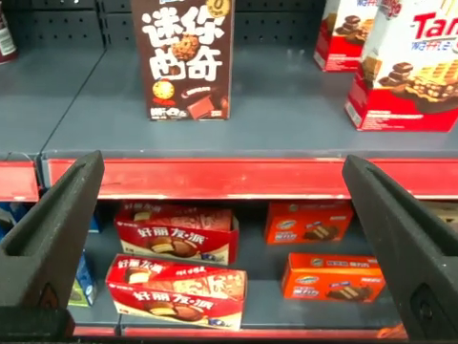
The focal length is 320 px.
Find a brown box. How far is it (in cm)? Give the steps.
Position in the image: (182, 28)
Edge pixels: (140, 60), (231, 60)
Apparent size = 231 - 140 = 91 px
Actual size: about 8.3 cm
Distance from the camera = focal length * actual size / apparent size = 320 * 8.3 / 91 = 29.2 cm
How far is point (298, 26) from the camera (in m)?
0.47
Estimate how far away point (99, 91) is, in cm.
38.7
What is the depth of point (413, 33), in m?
0.25
